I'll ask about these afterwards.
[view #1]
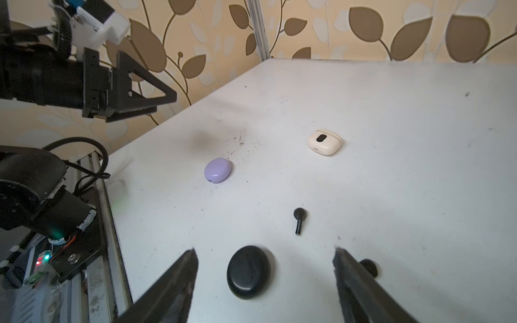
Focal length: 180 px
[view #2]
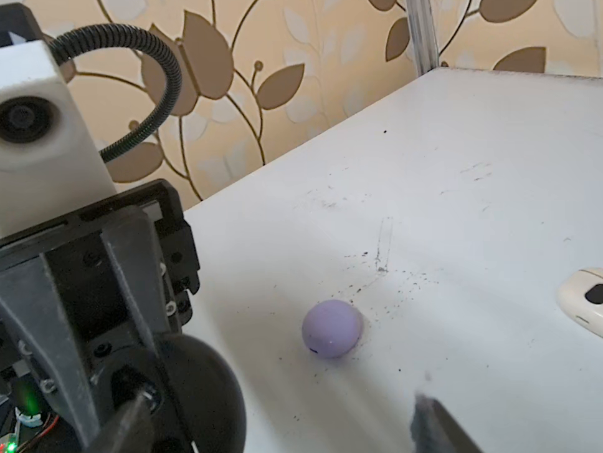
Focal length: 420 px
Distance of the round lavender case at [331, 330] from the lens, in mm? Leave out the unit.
342

